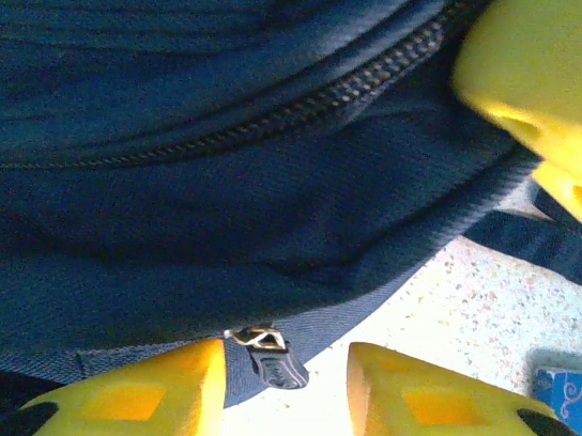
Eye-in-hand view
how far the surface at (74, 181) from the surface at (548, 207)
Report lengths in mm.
235 mm
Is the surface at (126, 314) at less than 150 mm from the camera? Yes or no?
Yes
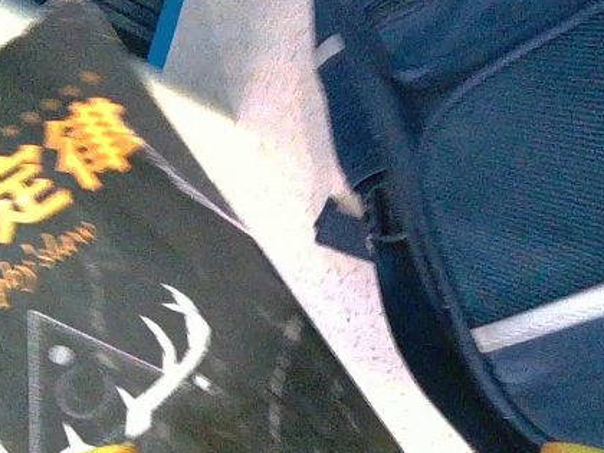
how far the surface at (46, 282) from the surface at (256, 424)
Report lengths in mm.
83 mm
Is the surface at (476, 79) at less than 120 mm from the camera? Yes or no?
No
